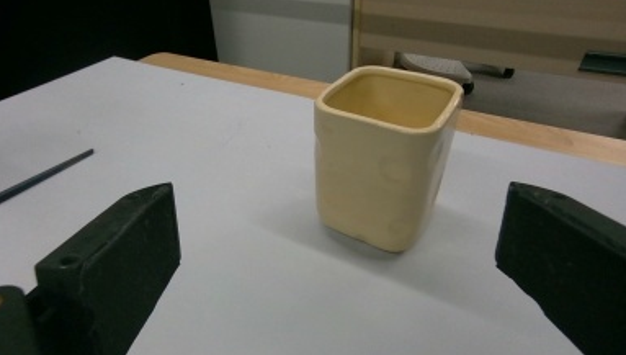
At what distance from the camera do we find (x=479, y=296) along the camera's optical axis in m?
0.24

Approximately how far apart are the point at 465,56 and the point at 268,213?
129.1 centimetres

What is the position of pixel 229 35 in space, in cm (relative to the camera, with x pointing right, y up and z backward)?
(-40.1, 68.5, -169.0)

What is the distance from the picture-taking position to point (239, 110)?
17.78 inches

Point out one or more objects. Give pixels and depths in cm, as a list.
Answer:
- brush [23,185]: 33.6 cm
- cup [384,154]: 21.1 cm

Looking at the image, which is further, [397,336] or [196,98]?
[196,98]

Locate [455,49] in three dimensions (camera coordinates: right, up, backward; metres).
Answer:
(0.534, 0.480, -1.338)

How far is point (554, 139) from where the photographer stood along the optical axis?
414 mm

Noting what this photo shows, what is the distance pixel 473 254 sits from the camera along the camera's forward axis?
26.4 centimetres

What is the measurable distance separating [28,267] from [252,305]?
0.585ft

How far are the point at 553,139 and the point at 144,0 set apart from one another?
4.718 feet

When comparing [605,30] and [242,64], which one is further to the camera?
[242,64]

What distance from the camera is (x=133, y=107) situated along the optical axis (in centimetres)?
46.8

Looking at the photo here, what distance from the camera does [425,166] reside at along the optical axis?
0.21m

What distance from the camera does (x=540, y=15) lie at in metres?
1.15

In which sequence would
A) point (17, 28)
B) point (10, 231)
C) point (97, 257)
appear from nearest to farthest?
1. point (97, 257)
2. point (10, 231)
3. point (17, 28)

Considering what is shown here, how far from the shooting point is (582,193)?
12.40 inches

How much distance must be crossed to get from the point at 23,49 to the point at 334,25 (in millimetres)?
1079
